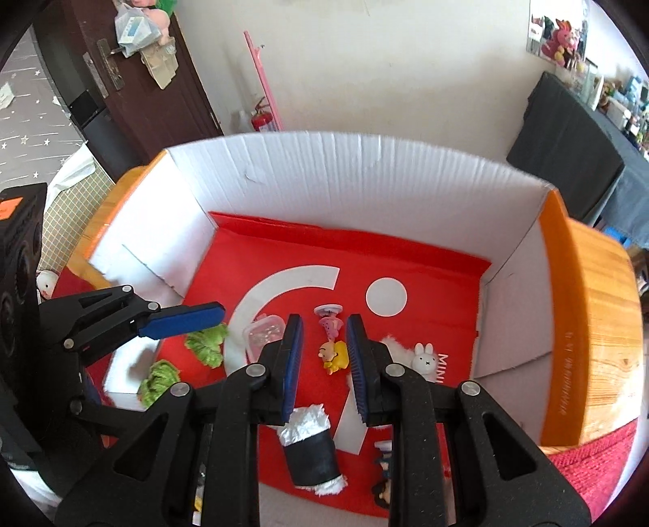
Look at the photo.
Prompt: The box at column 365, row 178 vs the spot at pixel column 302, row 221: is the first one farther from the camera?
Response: No

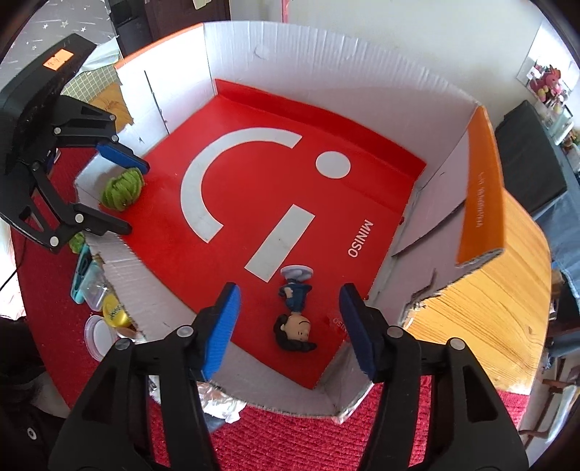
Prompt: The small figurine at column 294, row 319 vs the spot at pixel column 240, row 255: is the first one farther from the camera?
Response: No

